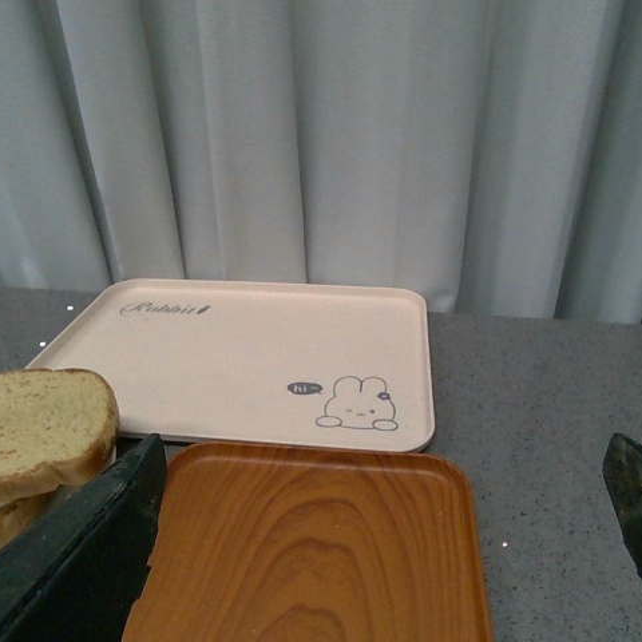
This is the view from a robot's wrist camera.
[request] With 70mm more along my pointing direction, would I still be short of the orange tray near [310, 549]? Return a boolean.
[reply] True
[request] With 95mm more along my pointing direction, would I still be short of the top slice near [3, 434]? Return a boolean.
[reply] True
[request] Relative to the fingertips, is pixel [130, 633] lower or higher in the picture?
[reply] Lower
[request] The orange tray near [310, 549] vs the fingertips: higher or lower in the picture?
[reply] Lower
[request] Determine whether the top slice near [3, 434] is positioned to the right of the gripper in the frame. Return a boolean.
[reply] False
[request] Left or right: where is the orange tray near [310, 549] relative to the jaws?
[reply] left
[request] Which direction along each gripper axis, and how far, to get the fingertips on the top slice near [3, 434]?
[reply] Left: 214mm / down: 154mm / forward: 177mm
